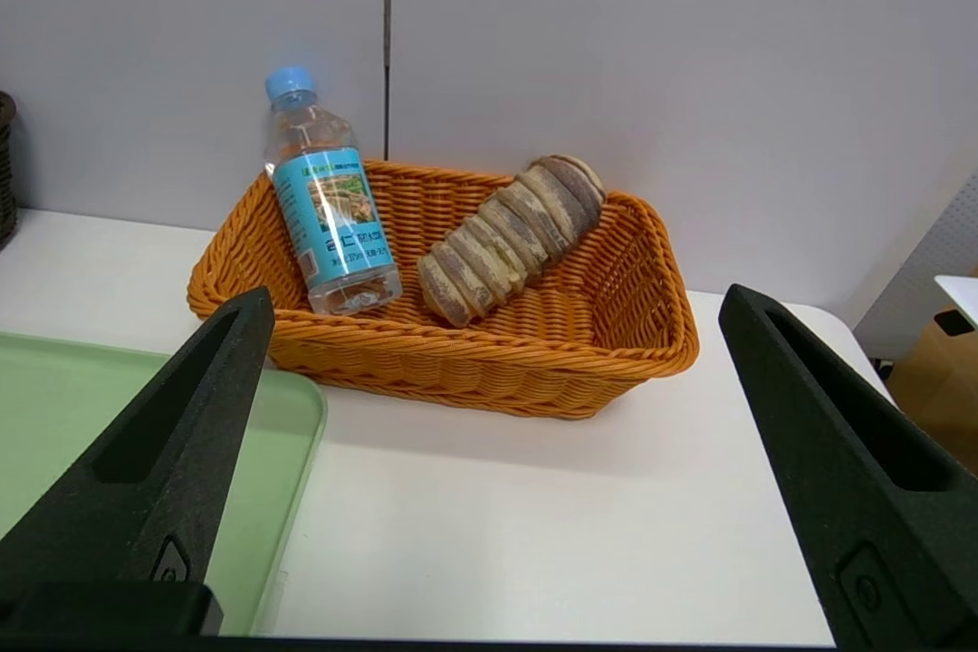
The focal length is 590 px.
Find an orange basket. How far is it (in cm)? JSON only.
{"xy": [533, 363], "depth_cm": 31.4}
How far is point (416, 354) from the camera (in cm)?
32.0
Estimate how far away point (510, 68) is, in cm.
40.6
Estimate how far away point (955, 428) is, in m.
1.40
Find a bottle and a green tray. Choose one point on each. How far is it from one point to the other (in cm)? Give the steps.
Bottle: at (316, 173), depth: about 38.3 cm
Green tray: at (6, 401), depth: about 36.9 cm
Gap in the image plane: about 24.3 cm
Depth gap = 38.3 - 36.9 = 1.4 cm
Distance = sqrt(gap in the image plane^2 + depth gap^2) = sqrt(24.3^2 + 1.4^2) = 24.3 cm
